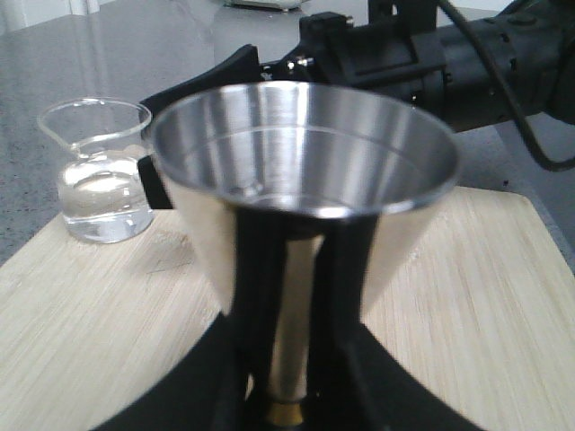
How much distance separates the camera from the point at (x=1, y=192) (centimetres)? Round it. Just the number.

29

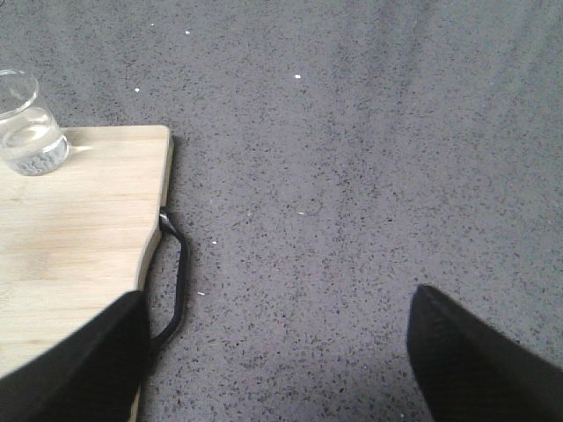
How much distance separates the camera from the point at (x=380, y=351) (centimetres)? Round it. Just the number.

27

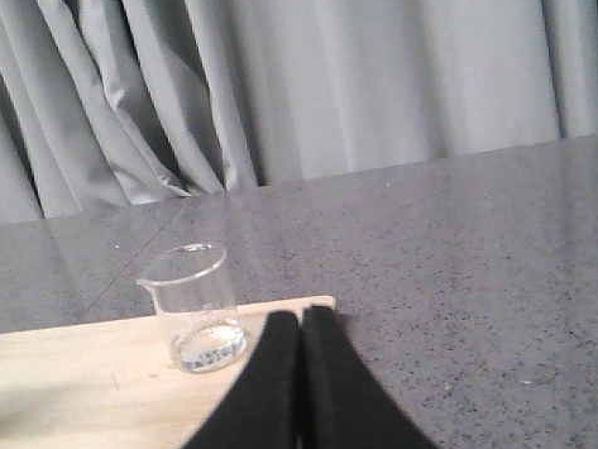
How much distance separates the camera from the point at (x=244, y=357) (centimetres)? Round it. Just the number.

37

